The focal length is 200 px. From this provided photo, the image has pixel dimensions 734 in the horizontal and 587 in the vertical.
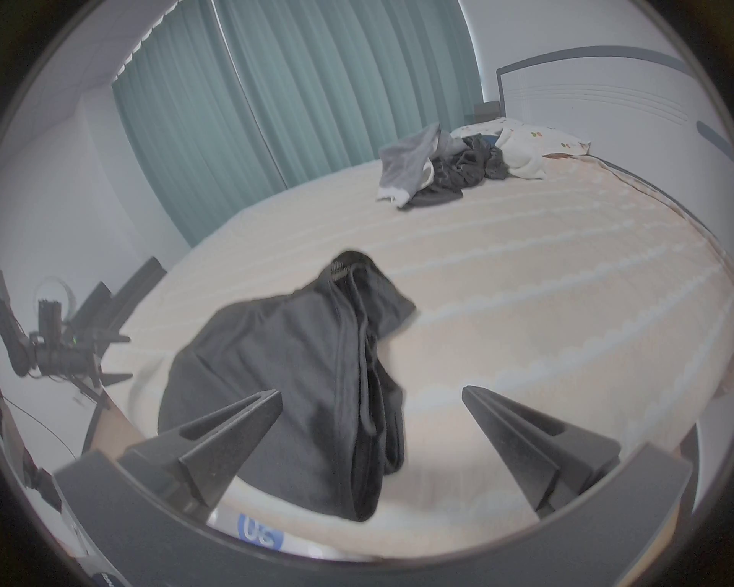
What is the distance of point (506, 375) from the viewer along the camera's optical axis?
119mm

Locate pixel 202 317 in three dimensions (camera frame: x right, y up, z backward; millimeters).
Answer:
(-322, -47, -319)

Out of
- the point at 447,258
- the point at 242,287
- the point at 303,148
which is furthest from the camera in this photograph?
the point at 303,148

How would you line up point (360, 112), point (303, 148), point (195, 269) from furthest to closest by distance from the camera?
point (303, 148), point (360, 112), point (195, 269)

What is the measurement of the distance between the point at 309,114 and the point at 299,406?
1771mm

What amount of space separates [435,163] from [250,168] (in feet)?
5.77

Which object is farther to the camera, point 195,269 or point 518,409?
point 195,269

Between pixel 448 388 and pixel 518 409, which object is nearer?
pixel 518 409

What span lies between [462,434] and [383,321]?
11.1 cm

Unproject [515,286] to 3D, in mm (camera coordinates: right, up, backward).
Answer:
(150, 7, -172)

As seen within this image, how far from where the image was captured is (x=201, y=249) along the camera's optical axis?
2.811ft

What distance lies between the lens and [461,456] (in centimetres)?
9.4

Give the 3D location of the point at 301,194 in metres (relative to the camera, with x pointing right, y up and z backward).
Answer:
(-0.330, 0.500, -0.911)

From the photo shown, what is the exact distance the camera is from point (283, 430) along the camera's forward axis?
0.424ft

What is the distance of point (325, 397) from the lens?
0.14 m

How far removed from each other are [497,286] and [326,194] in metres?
0.69

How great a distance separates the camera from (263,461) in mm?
113

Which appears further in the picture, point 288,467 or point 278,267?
point 278,267

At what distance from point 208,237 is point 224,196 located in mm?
847

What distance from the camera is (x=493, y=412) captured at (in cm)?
6.4

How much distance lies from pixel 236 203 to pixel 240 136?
0.64 metres

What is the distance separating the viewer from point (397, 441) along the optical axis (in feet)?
0.36

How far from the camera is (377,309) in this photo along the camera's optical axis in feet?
0.61
